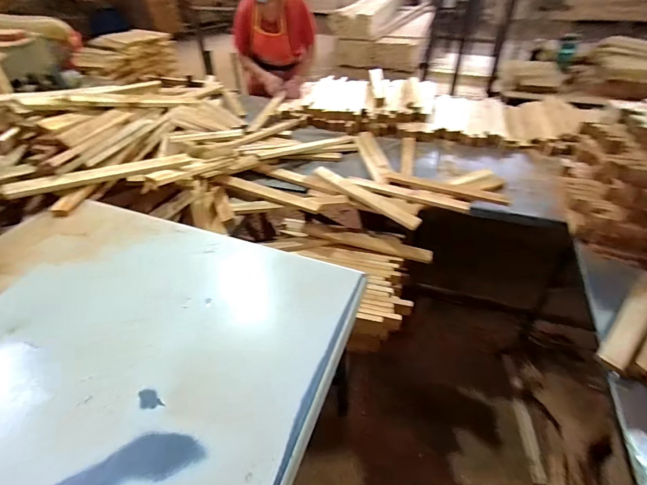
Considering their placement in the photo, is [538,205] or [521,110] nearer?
[538,205]

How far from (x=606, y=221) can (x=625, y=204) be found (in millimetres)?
107

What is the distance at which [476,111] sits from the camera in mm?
1737

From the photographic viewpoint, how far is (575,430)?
1.348 m

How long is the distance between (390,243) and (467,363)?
81.3cm

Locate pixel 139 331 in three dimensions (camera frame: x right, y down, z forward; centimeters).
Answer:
(-35.0, 16.9, 67.3)

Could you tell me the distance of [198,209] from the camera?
1.300 m

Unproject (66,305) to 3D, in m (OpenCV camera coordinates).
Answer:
(-0.519, 0.127, 0.713)

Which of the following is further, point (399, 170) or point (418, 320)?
point (418, 320)

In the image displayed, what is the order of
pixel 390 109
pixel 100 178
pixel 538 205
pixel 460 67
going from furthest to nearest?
pixel 460 67, pixel 390 109, pixel 538 205, pixel 100 178

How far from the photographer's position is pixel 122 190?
1.176 metres

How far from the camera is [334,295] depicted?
77.1 centimetres

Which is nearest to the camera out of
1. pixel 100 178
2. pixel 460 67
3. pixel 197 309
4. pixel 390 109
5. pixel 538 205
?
pixel 197 309

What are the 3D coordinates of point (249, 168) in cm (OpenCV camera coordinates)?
(-31.0, -31.1, 147.9)

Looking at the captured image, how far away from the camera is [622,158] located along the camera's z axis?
1.140 m

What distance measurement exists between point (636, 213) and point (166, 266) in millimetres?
1441

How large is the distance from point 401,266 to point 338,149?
71.4 centimetres

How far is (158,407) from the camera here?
58.0 centimetres

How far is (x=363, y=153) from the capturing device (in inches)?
65.85

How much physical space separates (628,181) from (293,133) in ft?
4.396

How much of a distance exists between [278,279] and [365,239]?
0.607 m

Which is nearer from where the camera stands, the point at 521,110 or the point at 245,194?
the point at 245,194

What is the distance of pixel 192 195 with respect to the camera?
1325mm
